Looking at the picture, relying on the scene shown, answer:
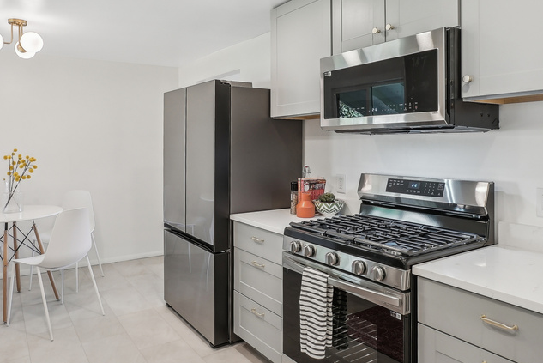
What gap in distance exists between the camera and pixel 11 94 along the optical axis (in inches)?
162

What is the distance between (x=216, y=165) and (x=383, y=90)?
120 cm

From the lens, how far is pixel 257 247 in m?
2.67

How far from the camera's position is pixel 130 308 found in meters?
3.57

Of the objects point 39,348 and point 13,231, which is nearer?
point 39,348

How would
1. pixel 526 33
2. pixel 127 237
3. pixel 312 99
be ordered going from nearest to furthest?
pixel 526 33, pixel 312 99, pixel 127 237

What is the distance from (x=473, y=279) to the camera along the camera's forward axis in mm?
1547

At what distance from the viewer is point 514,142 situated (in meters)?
1.99

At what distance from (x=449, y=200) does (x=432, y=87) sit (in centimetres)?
61

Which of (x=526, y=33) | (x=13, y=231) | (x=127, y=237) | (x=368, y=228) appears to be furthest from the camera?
(x=127, y=237)

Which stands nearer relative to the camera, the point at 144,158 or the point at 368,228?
the point at 368,228

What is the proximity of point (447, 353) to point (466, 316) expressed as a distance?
174mm

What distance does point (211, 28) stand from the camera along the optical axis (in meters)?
3.40

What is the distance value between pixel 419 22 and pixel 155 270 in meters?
3.68

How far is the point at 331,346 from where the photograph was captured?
2.06m

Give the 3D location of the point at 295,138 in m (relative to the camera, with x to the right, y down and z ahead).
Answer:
(0.17, -0.33, 3.20)

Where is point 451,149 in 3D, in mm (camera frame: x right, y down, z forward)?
(913, -170, 2249)

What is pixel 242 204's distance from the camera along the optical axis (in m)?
2.95

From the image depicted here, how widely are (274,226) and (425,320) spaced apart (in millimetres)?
997

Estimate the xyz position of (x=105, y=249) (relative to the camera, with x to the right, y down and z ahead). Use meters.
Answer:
(-1.86, 0.75, 4.81)

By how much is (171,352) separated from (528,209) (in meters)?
2.21

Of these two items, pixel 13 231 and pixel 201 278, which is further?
pixel 13 231

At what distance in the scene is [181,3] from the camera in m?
2.77
